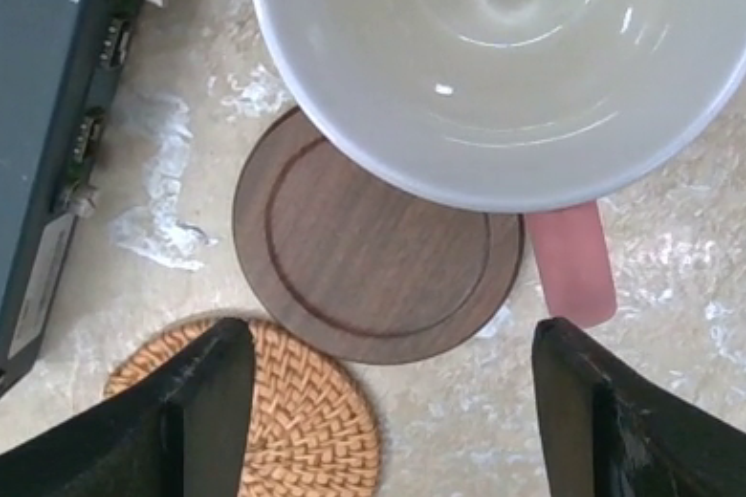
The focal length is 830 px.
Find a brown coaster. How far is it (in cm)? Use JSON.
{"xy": [377, 270], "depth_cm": 26.1}
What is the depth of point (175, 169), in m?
0.262
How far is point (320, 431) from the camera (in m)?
0.283
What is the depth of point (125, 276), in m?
0.277
